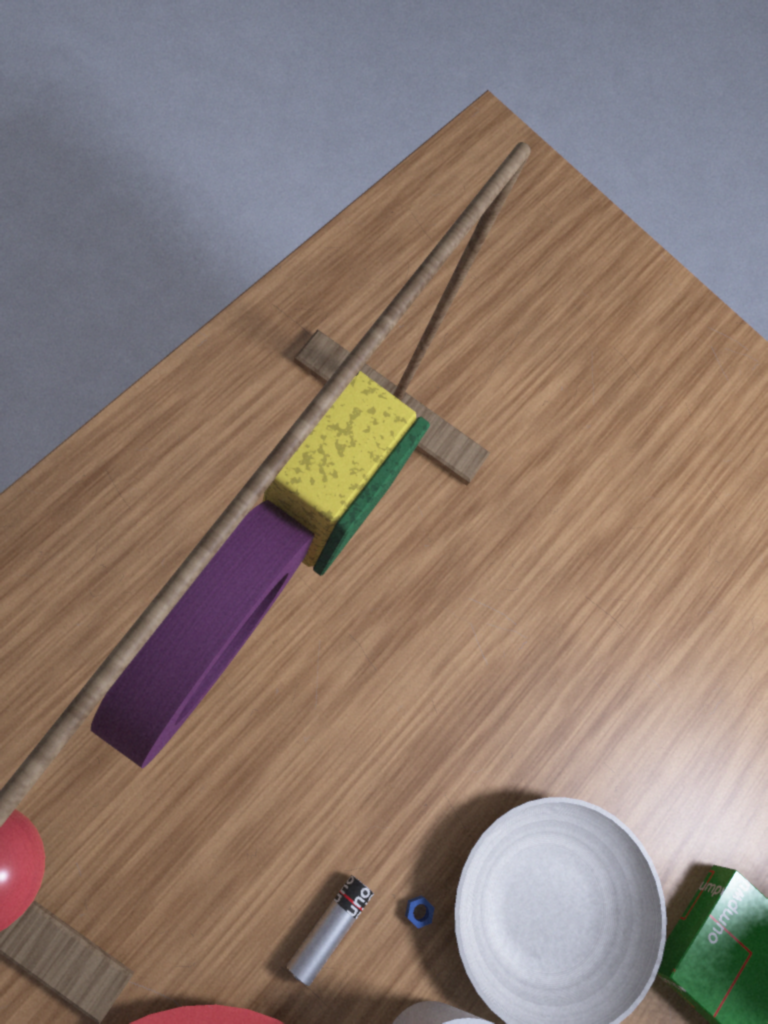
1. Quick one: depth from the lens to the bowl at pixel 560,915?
roughly 56 centimetres
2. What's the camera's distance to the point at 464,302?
roughly 67 centimetres
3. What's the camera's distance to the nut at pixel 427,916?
roughly 54 centimetres
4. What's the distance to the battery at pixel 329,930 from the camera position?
roughly 51 centimetres
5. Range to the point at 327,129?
roughly 173 centimetres
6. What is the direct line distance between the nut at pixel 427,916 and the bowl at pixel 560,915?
roughly 9 centimetres
